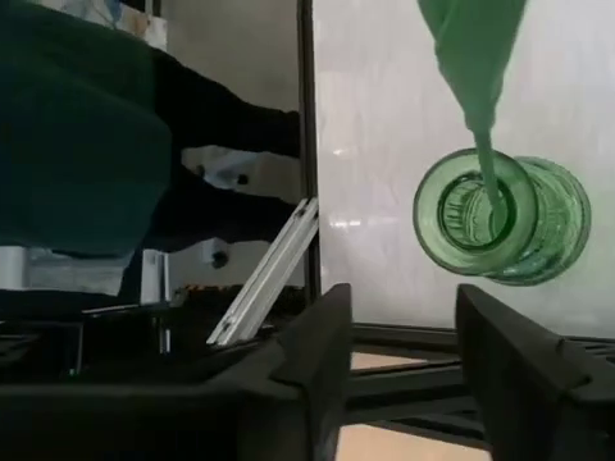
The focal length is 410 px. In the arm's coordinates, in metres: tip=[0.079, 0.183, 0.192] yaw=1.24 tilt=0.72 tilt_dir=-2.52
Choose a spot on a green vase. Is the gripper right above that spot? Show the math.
Green vase: at (515, 242)
Where the gripper would land: (554, 271)
Gap right in the image ≈ 0.009 m, after correcting for the viewing angle (in raw pixels, the point is left of the landing spot)
Gap up in the image ≈ 0.018 m
Image right, in the arm's axes = (cos(yaw), sin(yaw)) = (cos(1.24), sin(1.24)) = (0.325, 0.946)
Image up, in the arm's axes = (-sin(yaw), cos(yaw)) = (-0.946, 0.325)
Move = gap right × image right + gap up × image up = 0.009 × (0.325, 0.946) + 0.018 × (-0.946, 0.325) = (-0.014, 0.014) m
Goal = tip + move = (0.079, 0.183) + (-0.014, 0.014) = (0.065, 0.197) m
Length of the move = √((-0.014)² + 0.014²) = 0.01980 m
Lined up (within 0.02 m)? 0.01980 < 0.02, so yes
